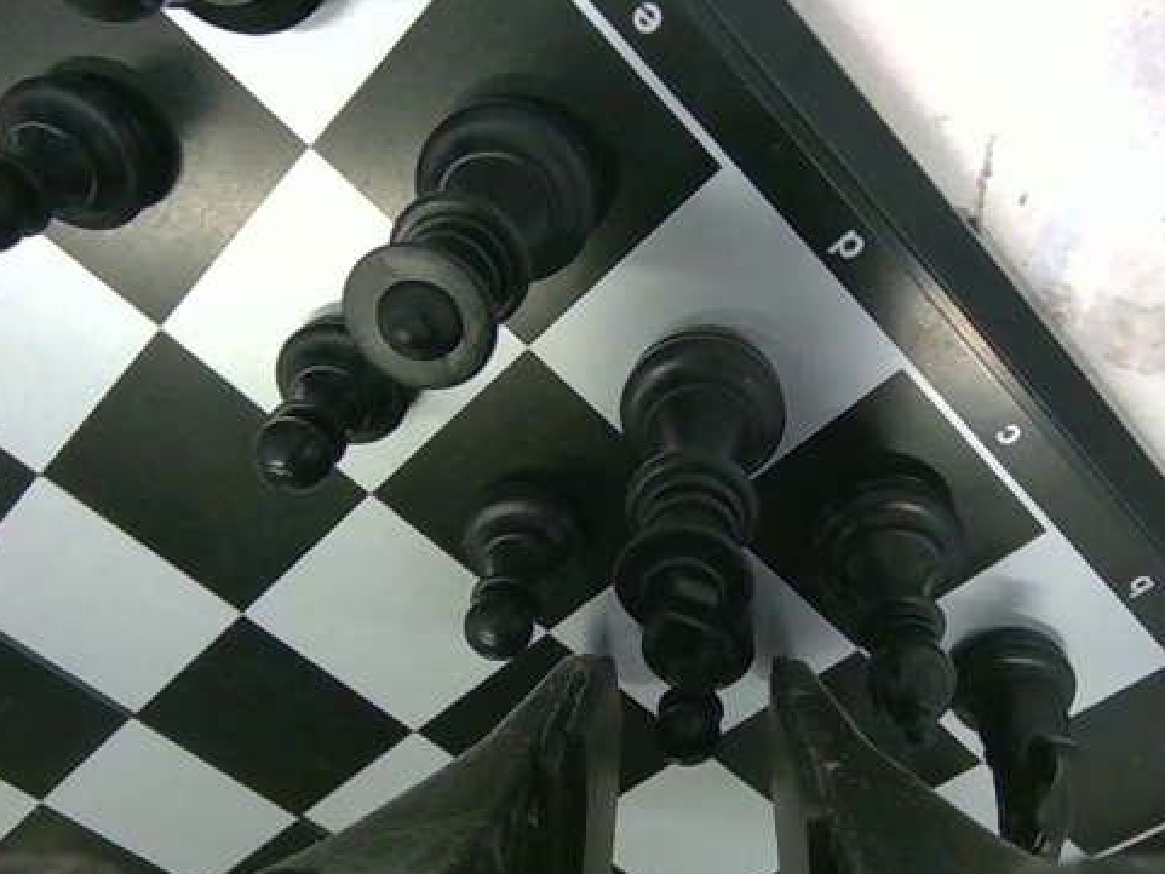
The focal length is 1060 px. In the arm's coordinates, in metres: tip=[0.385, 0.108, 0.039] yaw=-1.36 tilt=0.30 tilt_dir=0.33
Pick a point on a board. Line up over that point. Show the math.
Board: pixel (54, 645)
Going straight down, the gripper lands at: (692, 652)
Error right in the picture ≈ -0.096 m
Error up in the picture ≈ -0.001 m
Picture right, in the arm's axes = (cos(yaw), sin(yaw)) = (cos(-1.36), sin(-1.36)) = (0.209, -0.978)
Picture up, in the arm's axes = (-sin(yaw), cos(yaw)) = (0.978, 0.209)
Move = error right × picture right + error up × picture up = -0.096 × (0.209, -0.978) + (-0.001) × (0.978, 0.209) = (-0.021, 0.094) m
Target = tip + move = (0.385, 0.108) + (-0.021, 0.094) = (0.364, 0.202) m
Length of the move = √((-0.021)² + 0.094²) = 0.096 m
Lined up before moving (within 0.02 m)? 0.096 ≥ 0.02, so no
